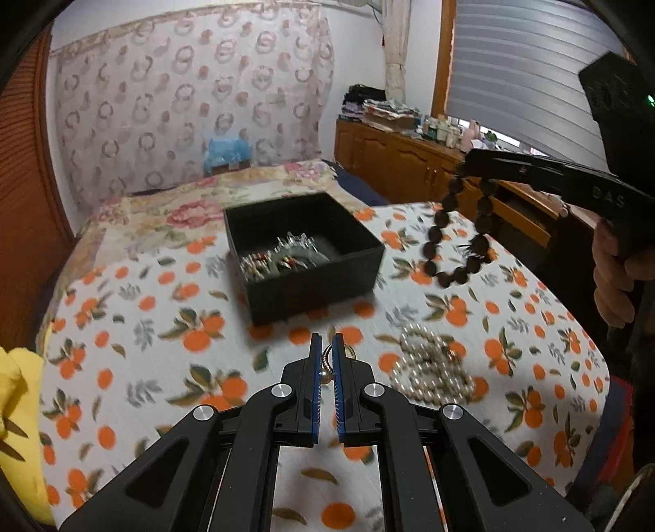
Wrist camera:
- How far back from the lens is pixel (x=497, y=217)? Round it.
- Around 112 cm
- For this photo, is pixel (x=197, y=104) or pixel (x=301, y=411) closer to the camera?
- Pixel (x=301, y=411)
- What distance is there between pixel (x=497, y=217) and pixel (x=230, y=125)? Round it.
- Around 196 cm
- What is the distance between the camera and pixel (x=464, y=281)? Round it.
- Around 17 cm
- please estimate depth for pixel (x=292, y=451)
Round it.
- Around 14 cm
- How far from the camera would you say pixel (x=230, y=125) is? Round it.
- Around 160 cm
